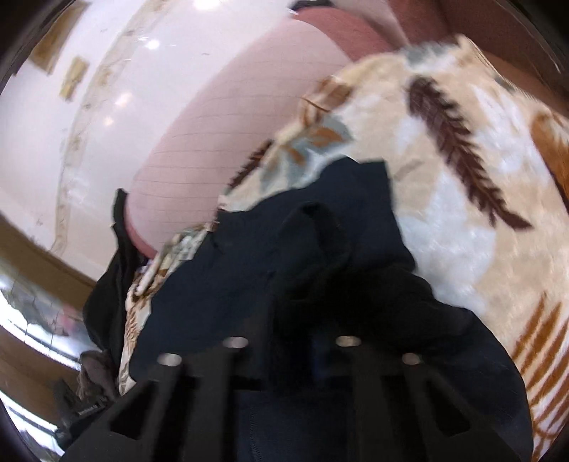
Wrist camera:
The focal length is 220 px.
From the lens, the point at (395, 328) is about 4.1 inches away.
The distance between the camera and the point at (317, 110) comes out to 10.9 inches.
The photo places the point at (204, 112) at a depth of 13.4 inches.
The point at (402, 183) has a depth from the camera of 6.7 inches.
In the depth comparison of the point at (405, 161) and the point at (168, 94), the closer one is the point at (405, 161).
Measured from the camera, the point at (263, 262) is 8.8 inches away.
Measured in 3D, the distance from the point at (204, 112) to the point at (402, 183) is 14.4 inches.
